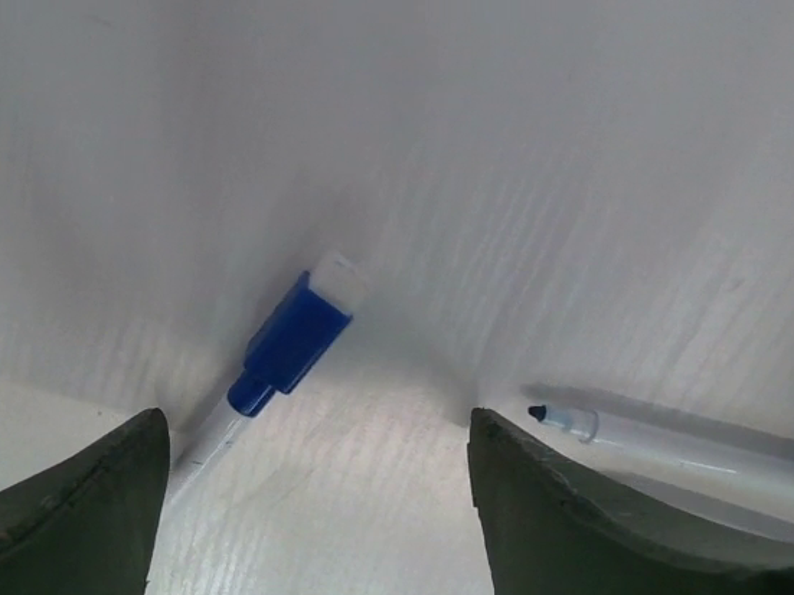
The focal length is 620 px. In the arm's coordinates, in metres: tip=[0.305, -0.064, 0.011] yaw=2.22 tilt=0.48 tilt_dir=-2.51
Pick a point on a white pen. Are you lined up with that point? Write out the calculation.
White pen: at (709, 461)
Spot straight below the gripper: (317, 414)
Error right in the picture ≈ 0.097 m
Error up in the picture ≈ -0.011 m
Picture right, in the arm's axes = (cos(yaw), sin(yaw)) = (cos(2.22), sin(2.22)) = (-0.605, 0.797)
Picture up, in the arm's axes = (-sin(yaw), cos(yaw)) = (-0.797, -0.605)
Move = error right · picture right + error up · picture up = 0.097 · (-0.605, 0.797) + (-0.011) · (-0.797, -0.605) = (-0.050, 0.084) m
New position = tip + move = (0.305, -0.064) + (-0.050, 0.084) = (0.255, 0.020) m
Distance to move = √((-0.050)² + 0.084²) = 0.098 m
Lined up (within 0.02 m)? 0.098 ≥ 0.02, so no
